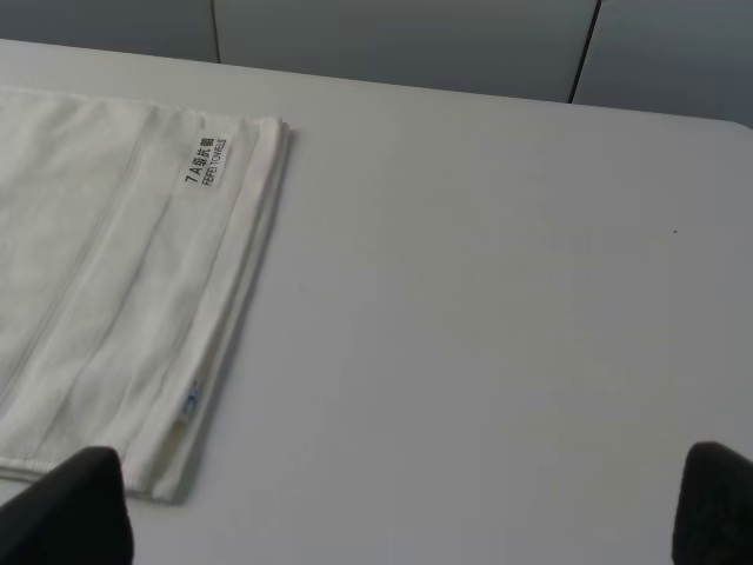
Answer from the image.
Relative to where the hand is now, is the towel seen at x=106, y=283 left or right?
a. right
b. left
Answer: b
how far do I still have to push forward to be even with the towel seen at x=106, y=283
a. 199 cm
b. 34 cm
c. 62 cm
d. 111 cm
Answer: b
